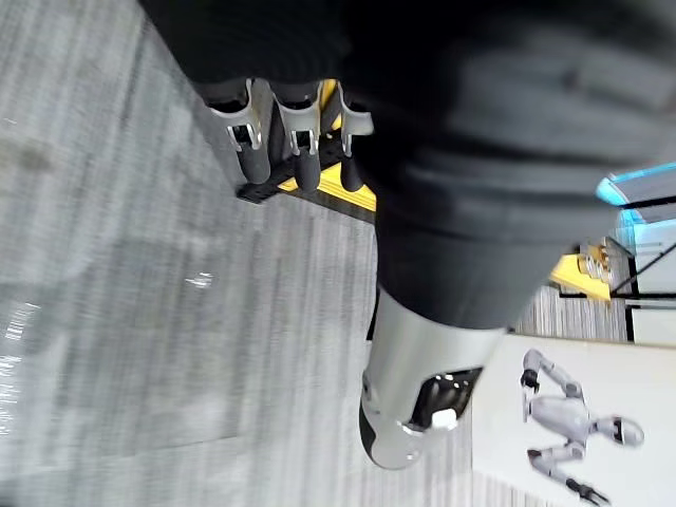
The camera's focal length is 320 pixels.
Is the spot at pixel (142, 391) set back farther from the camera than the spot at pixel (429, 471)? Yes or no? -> No
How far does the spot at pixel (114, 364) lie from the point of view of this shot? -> Roughly 46.4cm
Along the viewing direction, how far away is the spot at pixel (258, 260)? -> Roughly 62.1cm
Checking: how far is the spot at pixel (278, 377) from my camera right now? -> Roughly 62.8cm
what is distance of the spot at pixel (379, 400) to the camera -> Roughly 10.7cm
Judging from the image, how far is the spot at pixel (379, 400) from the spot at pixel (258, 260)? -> Roughly 54.9cm
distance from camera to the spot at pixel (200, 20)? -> Roughly 6.4cm
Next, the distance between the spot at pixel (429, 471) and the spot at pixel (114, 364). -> Roughly 84.2cm
